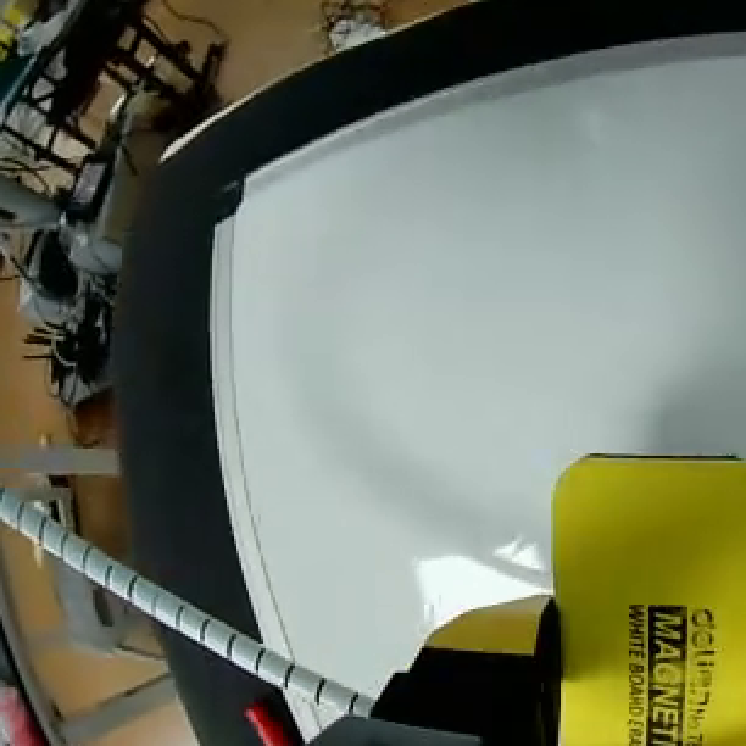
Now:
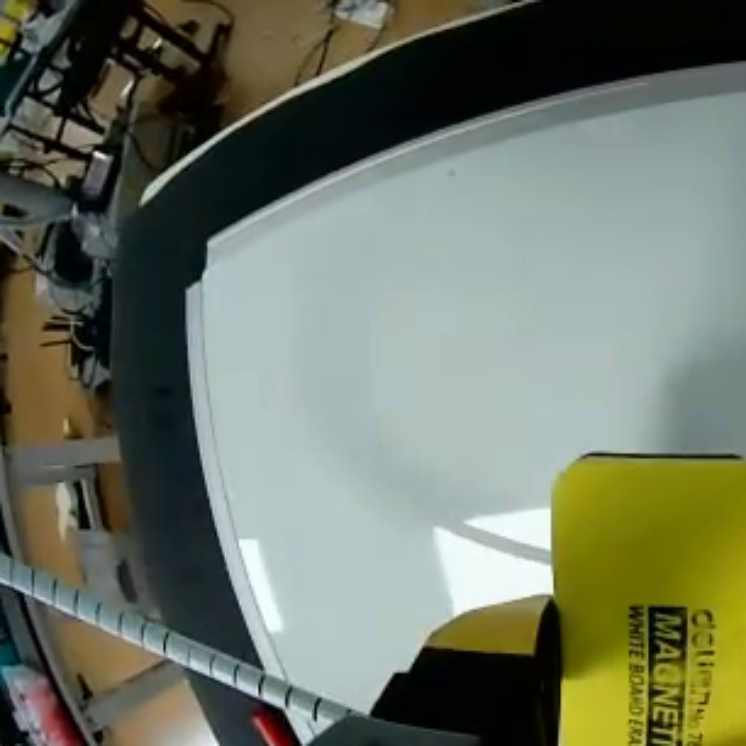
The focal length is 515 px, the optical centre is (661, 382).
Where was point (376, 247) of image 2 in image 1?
[441, 170]
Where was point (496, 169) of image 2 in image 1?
[566, 104]
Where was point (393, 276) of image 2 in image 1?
[459, 195]
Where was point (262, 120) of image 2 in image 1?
[311, 70]
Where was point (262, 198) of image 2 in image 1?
[311, 135]
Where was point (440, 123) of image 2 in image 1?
[507, 67]
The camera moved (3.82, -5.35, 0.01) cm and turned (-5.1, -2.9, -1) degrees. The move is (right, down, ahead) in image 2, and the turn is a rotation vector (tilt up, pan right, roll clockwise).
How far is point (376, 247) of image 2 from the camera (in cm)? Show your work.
Match in image 1: (441, 170)
Lens distortion: too large to triangulate
Depth by eye ≈ 19.3 cm
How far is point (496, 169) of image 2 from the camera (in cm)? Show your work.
Match in image 1: (566, 104)
Lens distortion: too large to triangulate
Depth by eye ≈ 19.2 cm
